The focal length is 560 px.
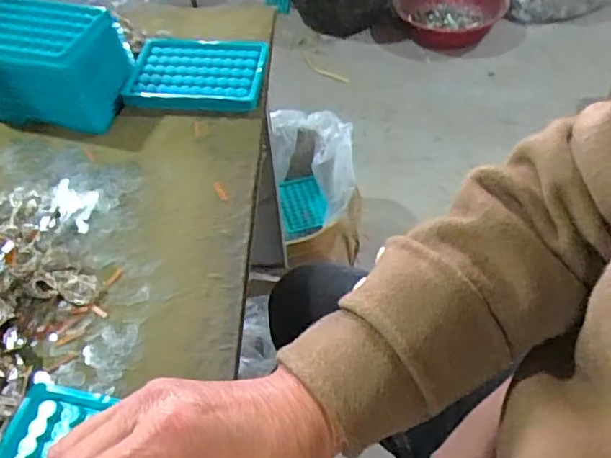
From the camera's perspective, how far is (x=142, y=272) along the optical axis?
42.5cm

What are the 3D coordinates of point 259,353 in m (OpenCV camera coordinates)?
(-0.072, 0.193, 0.866)

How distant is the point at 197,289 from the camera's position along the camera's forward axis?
1.360 feet

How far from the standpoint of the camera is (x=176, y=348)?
0.388 m

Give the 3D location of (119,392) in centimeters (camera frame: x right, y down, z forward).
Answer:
(-12.1, 10.7, 36.6)

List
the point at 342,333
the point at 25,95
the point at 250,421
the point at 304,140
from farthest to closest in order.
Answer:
the point at 304,140, the point at 25,95, the point at 342,333, the point at 250,421

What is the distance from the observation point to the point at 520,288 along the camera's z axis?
0.947 feet

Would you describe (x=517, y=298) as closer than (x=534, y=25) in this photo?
Yes

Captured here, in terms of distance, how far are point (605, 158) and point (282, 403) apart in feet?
0.622

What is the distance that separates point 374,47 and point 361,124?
0.361 metres

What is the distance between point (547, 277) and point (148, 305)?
268mm

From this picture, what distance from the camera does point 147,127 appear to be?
53.2cm

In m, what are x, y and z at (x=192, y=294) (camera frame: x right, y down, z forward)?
(-0.083, 0.048, 0.412)

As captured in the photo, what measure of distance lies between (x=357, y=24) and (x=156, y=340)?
1694mm

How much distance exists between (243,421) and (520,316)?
15.2 centimetres

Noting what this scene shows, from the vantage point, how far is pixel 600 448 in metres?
0.235

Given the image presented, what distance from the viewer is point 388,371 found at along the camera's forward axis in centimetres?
26.6

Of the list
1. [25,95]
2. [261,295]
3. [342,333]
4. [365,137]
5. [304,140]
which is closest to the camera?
[342,333]

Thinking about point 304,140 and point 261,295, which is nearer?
point 261,295

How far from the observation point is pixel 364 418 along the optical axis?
261mm

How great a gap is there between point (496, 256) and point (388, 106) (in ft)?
4.573

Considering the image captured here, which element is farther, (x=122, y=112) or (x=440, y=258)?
(x=122, y=112)

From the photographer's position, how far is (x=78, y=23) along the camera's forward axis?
505mm
